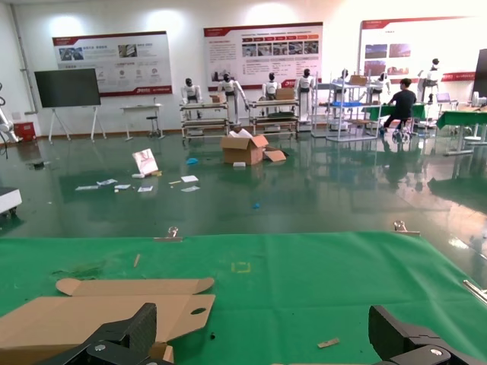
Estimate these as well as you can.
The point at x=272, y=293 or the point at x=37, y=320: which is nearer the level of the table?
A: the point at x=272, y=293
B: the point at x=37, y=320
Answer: A
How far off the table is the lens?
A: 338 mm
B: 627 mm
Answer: A
